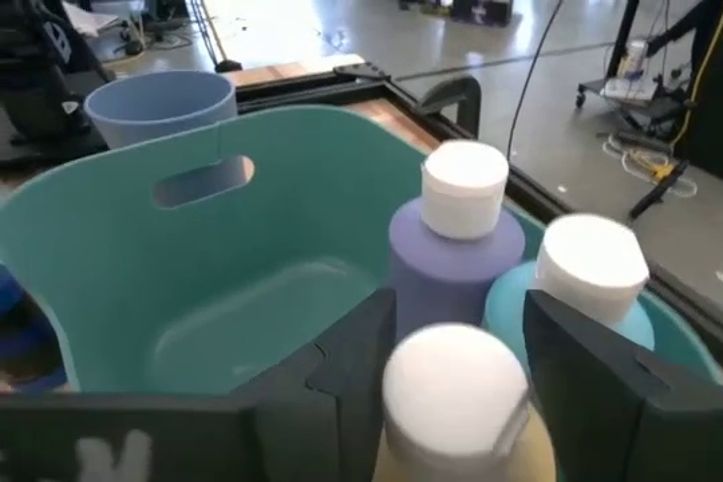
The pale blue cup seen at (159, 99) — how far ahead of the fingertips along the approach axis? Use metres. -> 0.216m from the fingertips.
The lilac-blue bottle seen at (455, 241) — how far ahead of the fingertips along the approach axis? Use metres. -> 0.041m from the fingertips.
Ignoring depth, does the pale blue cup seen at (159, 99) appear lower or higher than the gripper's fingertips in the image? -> The pale blue cup seen at (159, 99) is higher in the image.
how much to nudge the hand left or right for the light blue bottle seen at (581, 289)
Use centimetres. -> Close to 2.9cm to the right.
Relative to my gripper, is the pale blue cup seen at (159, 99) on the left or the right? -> Looks like left.
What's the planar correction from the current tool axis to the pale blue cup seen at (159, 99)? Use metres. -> Shift 0.194m to the left and 0.045m up.
